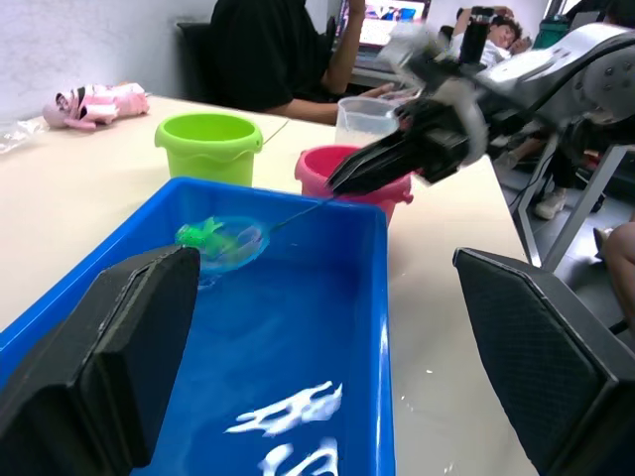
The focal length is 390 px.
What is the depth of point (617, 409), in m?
0.056
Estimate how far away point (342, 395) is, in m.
0.251
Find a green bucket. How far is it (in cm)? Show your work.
Position in the image: (208, 146)
Edge pixels: (154, 140), (256, 152)
Span in the image = √((256 − 154)² + (152 − 140)²) = 103 px
Real span ≈ 10.6 cm
Depth = focal length × real span ÷ span in the image = 390 × 10.6 ÷ 103 = 40.1 cm
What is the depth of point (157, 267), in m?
0.075
